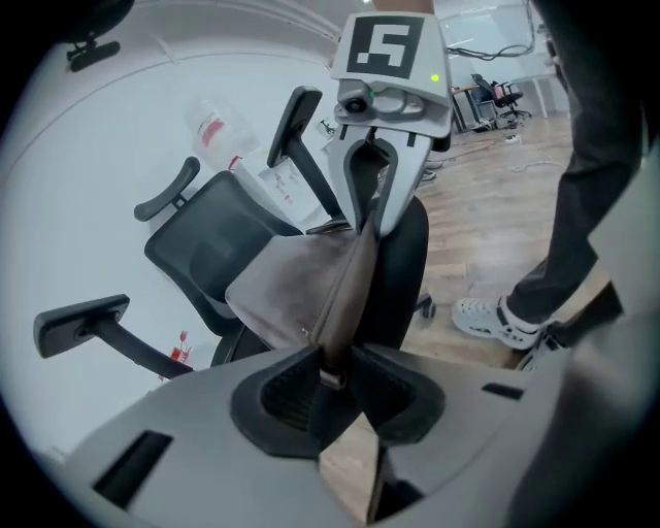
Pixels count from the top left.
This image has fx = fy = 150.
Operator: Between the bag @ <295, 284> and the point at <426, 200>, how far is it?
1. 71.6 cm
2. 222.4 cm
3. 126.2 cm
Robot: 3
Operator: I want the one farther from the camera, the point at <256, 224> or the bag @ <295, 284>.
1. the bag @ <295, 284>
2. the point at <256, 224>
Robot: 2
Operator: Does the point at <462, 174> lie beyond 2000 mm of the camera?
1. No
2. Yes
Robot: 1
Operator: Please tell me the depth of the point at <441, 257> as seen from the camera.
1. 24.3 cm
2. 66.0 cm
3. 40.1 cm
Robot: 2
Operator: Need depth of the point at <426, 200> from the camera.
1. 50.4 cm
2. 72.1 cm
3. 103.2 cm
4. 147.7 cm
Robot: 3
